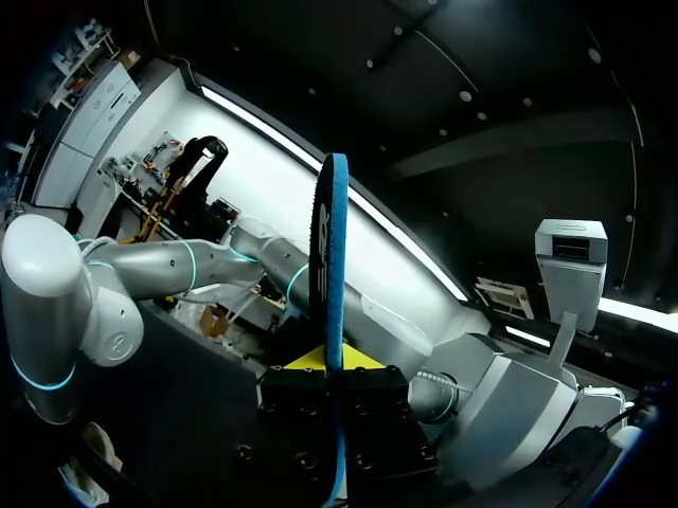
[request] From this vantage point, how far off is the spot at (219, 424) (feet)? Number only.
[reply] 1.5
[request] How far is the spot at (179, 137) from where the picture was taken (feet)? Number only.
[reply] 7.7
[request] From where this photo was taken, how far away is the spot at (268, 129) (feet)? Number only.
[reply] 8.2
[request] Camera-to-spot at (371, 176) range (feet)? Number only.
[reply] 10.0
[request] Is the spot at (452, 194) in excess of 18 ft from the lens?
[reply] No
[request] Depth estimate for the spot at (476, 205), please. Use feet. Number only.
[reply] 8.7
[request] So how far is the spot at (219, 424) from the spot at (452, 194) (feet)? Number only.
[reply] 11.3
